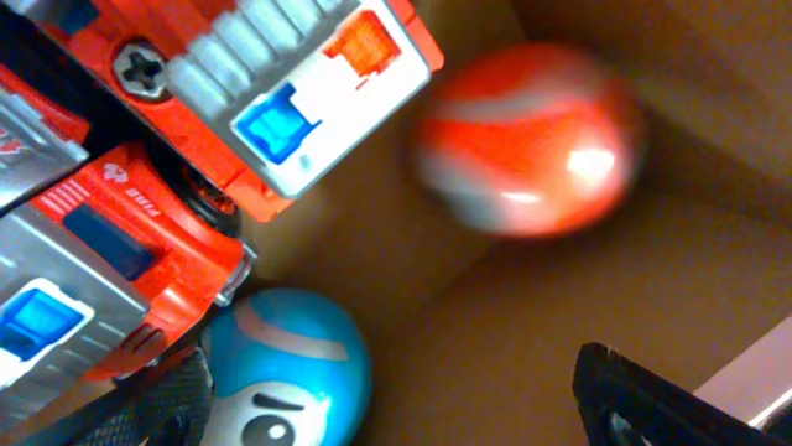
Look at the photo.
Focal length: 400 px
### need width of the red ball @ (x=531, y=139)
0.063 m

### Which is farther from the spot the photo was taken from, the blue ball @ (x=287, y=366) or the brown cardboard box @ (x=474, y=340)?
The brown cardboard box

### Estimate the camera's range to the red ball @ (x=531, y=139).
0.110 m

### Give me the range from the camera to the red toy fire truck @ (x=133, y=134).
0.097 m

